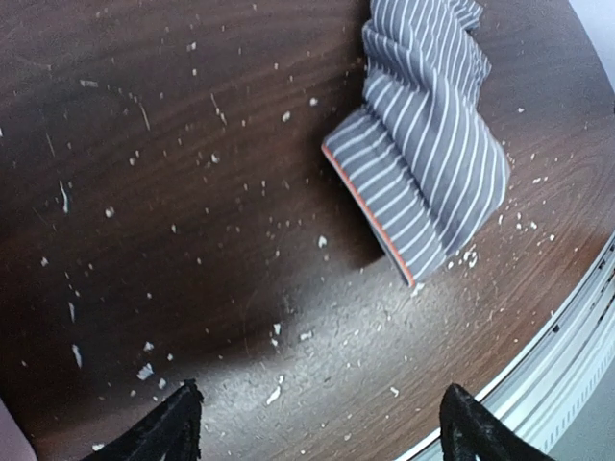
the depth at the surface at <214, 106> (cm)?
about 15.3 cm
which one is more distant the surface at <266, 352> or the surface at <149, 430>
the surface at <266, 352>
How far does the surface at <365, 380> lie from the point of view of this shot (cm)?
about 17.3 cm
